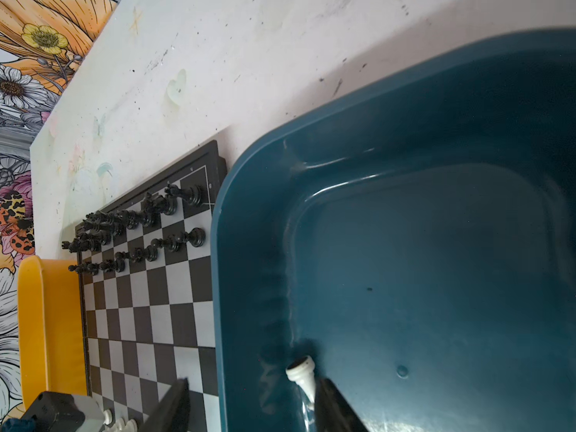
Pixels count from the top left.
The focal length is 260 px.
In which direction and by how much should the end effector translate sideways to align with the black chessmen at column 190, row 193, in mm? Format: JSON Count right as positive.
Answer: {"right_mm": -48}
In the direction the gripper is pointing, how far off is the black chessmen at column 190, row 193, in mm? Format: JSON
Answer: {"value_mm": 151}
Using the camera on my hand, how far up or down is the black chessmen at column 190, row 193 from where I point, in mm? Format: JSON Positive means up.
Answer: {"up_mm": 25}
